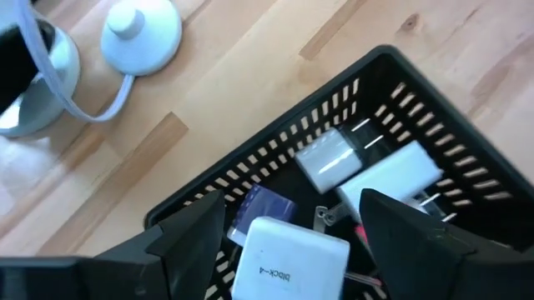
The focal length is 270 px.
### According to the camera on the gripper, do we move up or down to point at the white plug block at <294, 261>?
Down

